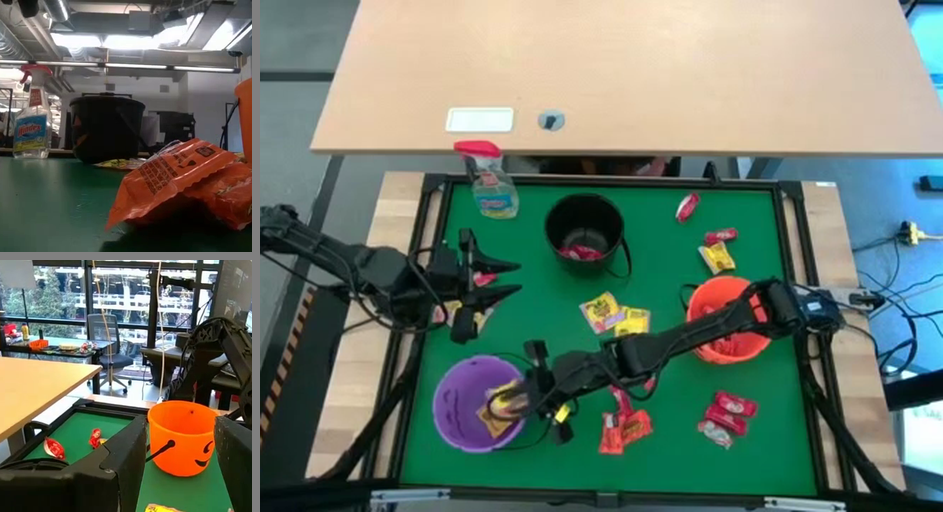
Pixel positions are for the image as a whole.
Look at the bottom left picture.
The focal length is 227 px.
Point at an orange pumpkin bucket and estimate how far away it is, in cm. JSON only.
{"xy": [182, 445], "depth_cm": 47.7}
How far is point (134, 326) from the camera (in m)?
3.435
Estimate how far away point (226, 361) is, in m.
1.083
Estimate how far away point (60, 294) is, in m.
3.416
